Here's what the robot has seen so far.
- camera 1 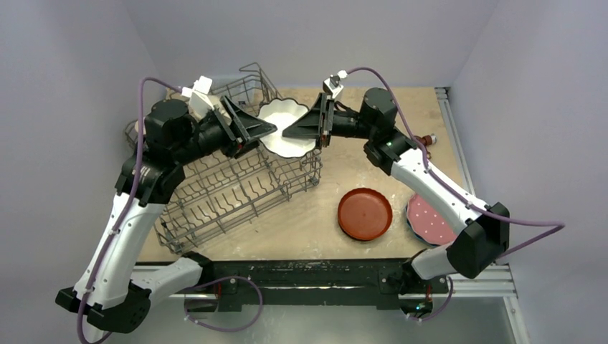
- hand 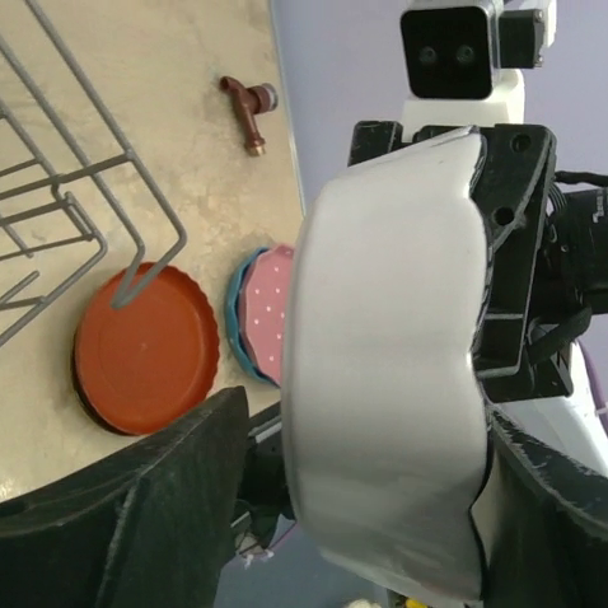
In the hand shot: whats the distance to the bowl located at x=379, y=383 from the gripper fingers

4.0 cm

